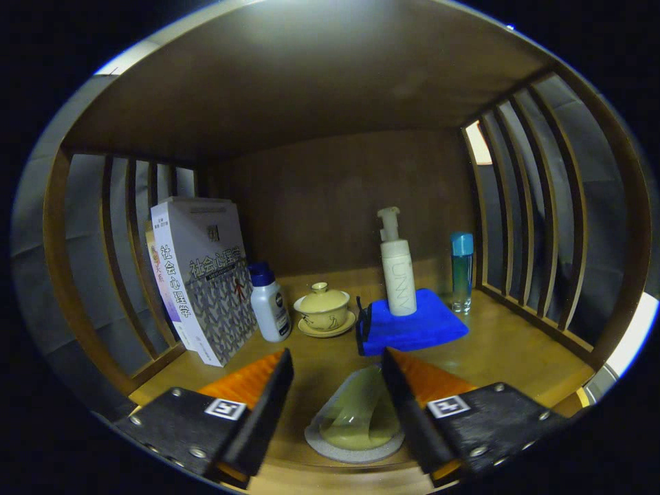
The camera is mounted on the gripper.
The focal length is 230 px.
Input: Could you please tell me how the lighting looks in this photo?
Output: The lighting is rather dim inside the shelf, with some bright patches near the edges of the view.
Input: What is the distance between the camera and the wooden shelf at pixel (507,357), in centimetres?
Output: 16.3
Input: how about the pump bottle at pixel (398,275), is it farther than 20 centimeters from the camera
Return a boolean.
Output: True
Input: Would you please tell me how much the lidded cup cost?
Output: I'm afraid the photo can't tell me what the cup cost.
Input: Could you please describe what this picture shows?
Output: A wide-angle view shows a gripper reaching into a wooden shelf that holds books, several bottles, a lidded cup on a saucer and a folded blue cloth.
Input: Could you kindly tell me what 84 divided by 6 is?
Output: 84 divided by 6 is 14.
